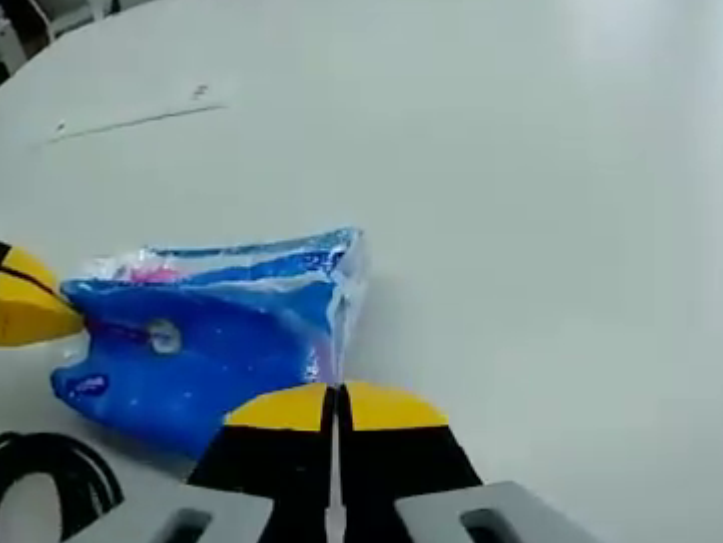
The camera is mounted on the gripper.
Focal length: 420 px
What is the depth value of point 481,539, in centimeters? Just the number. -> 5.5
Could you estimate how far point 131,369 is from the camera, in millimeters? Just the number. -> 150
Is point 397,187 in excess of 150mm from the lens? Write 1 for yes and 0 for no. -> 1
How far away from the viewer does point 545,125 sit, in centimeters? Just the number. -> 25.7
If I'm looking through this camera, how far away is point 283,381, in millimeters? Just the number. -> 136
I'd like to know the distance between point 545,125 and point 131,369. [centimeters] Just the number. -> 27.9
